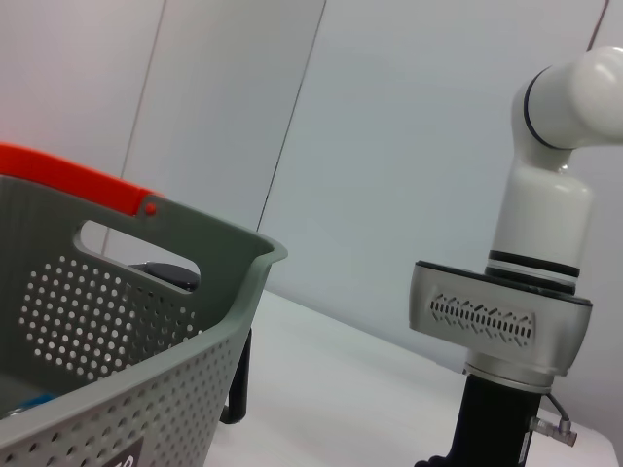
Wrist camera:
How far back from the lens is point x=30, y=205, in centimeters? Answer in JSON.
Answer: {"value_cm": 46.4}
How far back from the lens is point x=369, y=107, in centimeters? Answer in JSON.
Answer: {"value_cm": 89.6}
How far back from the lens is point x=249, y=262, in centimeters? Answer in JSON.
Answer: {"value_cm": 41.5}
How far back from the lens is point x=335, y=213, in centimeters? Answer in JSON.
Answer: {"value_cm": 92.6}
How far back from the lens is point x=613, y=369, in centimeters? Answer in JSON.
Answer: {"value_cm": 81.4}
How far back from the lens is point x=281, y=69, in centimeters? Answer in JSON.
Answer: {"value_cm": 87.0}
